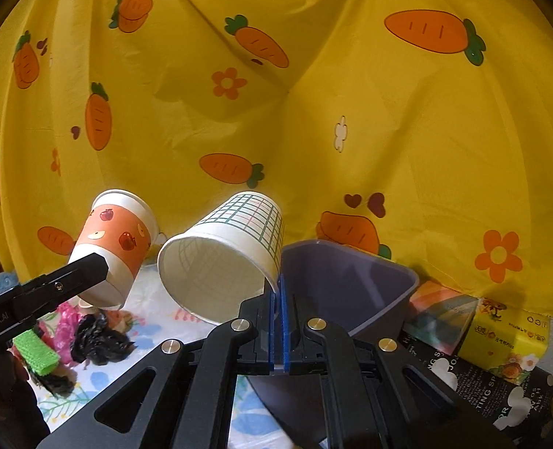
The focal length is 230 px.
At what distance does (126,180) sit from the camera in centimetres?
41.1

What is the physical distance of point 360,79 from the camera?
0.31m

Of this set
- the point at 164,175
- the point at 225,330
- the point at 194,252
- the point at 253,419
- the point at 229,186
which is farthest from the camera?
the point at 229,186

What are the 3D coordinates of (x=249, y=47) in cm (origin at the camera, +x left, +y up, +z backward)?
(5.9, 39.0, -38.3)

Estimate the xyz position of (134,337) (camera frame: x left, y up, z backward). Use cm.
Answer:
(23.2, -18.5, -28.3)

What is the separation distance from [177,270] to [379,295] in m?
0.28

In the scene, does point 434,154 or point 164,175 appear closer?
point 434,154

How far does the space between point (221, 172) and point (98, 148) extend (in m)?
0.31

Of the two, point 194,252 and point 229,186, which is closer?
point 194,252

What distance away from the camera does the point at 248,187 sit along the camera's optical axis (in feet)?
1.91

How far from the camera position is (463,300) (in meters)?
0.25

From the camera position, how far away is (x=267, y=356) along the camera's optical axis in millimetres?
67

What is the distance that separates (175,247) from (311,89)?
1.531 feet

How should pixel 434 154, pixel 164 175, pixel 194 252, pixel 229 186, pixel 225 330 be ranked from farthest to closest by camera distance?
pixel 229 186 > pixel 164 175 > pixel 434 154 > pixel 194 252 > pixel 225 330

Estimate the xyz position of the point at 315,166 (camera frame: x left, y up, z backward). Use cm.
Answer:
(-8.9, 13.2, -49.7)

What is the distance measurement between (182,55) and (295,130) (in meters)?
0.34

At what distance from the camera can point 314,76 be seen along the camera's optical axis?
0.41 meters

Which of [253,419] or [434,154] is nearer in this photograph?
[253,419]

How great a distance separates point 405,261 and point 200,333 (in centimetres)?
37.5

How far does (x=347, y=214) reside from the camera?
0.44 m

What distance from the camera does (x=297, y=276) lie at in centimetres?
40.7

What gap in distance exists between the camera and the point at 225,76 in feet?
1.43

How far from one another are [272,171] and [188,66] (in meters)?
0.35
